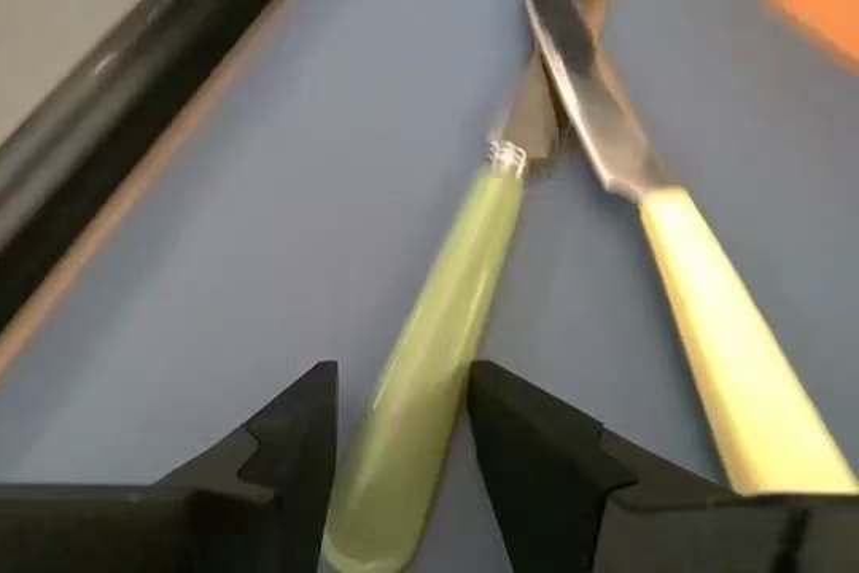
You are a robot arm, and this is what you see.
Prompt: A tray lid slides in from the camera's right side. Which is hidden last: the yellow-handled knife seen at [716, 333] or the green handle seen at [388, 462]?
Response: the green handle

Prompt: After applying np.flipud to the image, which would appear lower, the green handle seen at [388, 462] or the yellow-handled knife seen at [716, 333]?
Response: the yellow-handled knife

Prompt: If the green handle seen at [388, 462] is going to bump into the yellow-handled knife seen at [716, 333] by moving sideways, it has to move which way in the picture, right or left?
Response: right

